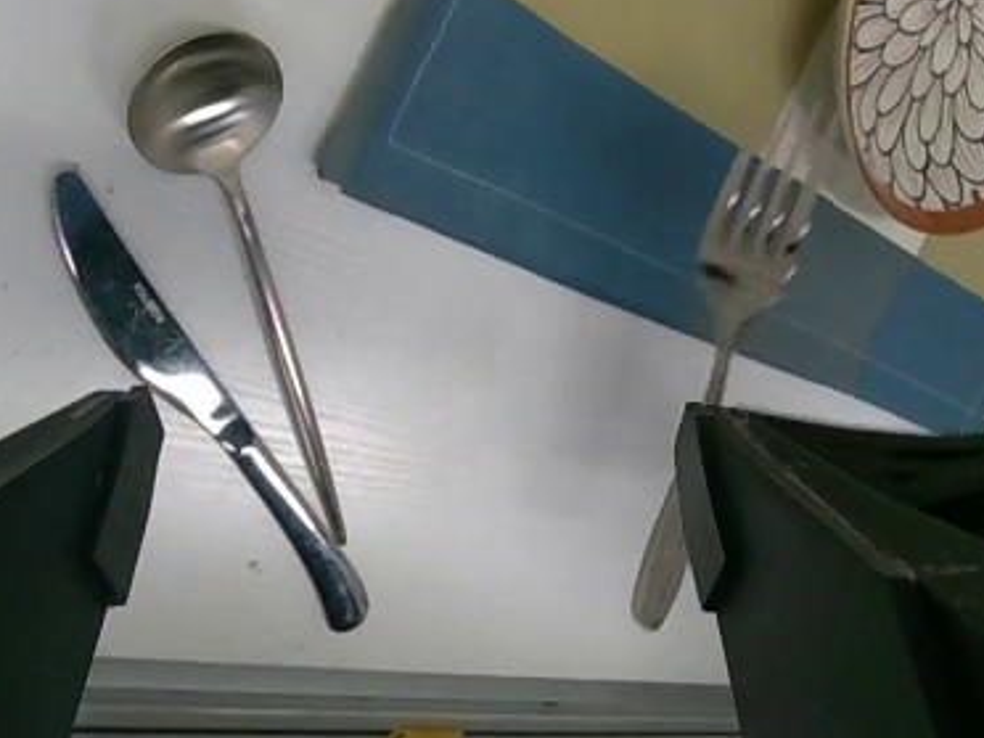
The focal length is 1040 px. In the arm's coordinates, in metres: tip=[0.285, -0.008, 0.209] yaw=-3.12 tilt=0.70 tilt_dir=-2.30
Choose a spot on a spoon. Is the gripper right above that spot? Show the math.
Spoon: at (207, 99)
Where the gripper would land: (105, 139)
Offset right in the image ≈ 0.025 m
Offset up in the image ≈ 0.013 m
Image right, in the arm's axes = (cos(yaw), sin(yaw)) = (cos(-3.12), sin(-3.12)) = (-1.000, -0.022)
Image up, in the arm's axes = (-sin(yaw), cos(yaw)) = (0.022, -1.000)
Move = offset right × image right + offset up × image up = 0.025 × (-1.000, -0.022) + 0.013 × (0.022, -1.000) = (-0.025, -0.014) m
Target = tip + move = (0.285, -0.008) + (-0.025, -0.014) = (0.260, -0.022) m
Length of the move = √((-0.025)² + (-0.014)²) = 0.029 m
Lined up (within 0.02 m)? 0.029 ≥ 0.02, so no
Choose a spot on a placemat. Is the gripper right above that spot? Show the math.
Placemat: at (607, 19)
Where the gripper would land: (105, 139)
Offset right in the image ≈ 0.180 m
Offset up in the image ≈ 0.024 m
Image right, in the arm's axes = (cos(yaw), sin(yaw)) = (cos(-3.12), sin(-3.12)) = (-1.000, -0.022)
Image up, in the arm's axes = (-sin(yaw), cos(yaw)) = (0.022, -1.000)
Move = offset right × image right + offset up × image up = 0.180 × (-1.000, -0.022) + 0.024 × (0.022, -1.000) = (-0.179, -0.028) m
Target = tip + move = (0.285, -0.008) + (-0.179, -0.028) = (0.106, -0.036) m
Length of the move = √((-0.179)² + (-0.028)²) = 0.181 m
Lined up (within 0.02 m)? 0.181 ≥ 0.02, so no
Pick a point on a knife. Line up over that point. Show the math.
Knife: at (130, 316)
Where the gripper would land: (105, 139)
Offset right in the image ≈ 0.001 m
Offset up in the image ≈ -0.058 m
Image right, in the arm's axes = (cos(yaw), sin(yaw)) = (cos(-3.12), sin(-3.12)) = (-1.000, -0.022)
Image up, in the arm's axes = (-sin(yaw), cos(yaw)) = (0.022, -1.000)
Move = offset right × image right + offset up × image up = 0.001 × (-1.000, -0.022) + (-0.058) × (0.022, -1.000) = (-0.002, 0.058) m
Target = tip + move = (0.285, -0.008) + (-0.002, 0.058) = (0.283, 0.050) m
Length of the move = √((-0.002)² + 0.058²) = 0.058 m
Lined up to begin with (within 0.02 m)? 0.058 ≥ 0.02, so no
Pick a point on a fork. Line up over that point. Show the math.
Fork: at (760, 215)
Where the gripper would land: (105, 139)
Offset right in the image ≈ 0.265 m
Offset up in the image ≈ -0.063 m
Image right, in the arm's axes = (cos(yaw), sin(yaw)) = (cos(-3.12), sin(-3.12)) = (-1.000, -0.022)
Image up, in the arm's axes = (-sin(yaw), cos(yaw)) = (0.022, -1.000)
Move = offset right × image right + offset up × image up = 0.265 × (-1.000, -0.022) + (-0.063) × (0.022, -1.000) = (-0.266, 0.057) m
Target = tip + move = (0.285, -0.008) + (-0.266, 0.057) = (0.019, 0.049) m
Length of the move = √((-0.266)² + 0.057²) = 0.272 m
Lined up to begin with (within 0.02 m)? 0.272 ≥ 0.02, so no
